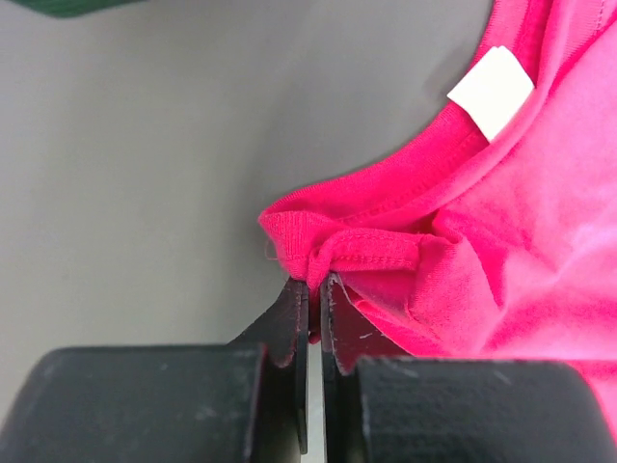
The collar at column 371, row 246 has a depth from the camera of 14.2 cm.
The depth of the point at column 108, row 181 is 14.9 cm.
Measured point to point, the point at column 476, row 209 and the collar at column 371, row 246 are 4.7 cm apart.
The point at column 467, row 209 has a depth from the camera of 15.0 cm.
As far as I can tell, the point at column 364, row 77 is 15.2 cm from the camera.
